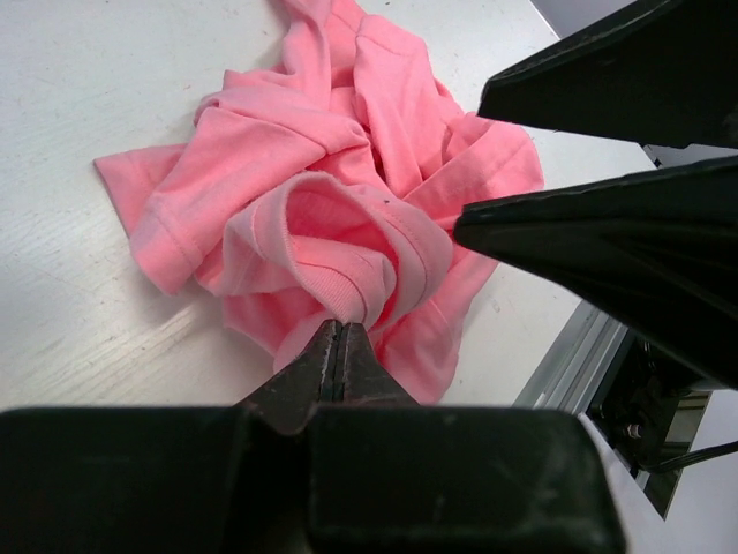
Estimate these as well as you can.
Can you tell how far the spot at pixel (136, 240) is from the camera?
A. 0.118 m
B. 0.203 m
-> B
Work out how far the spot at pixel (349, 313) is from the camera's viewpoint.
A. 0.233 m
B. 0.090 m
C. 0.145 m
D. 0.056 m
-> C
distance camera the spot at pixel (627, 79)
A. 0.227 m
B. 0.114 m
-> B
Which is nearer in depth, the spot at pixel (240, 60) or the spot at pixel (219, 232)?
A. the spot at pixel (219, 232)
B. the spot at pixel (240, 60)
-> A
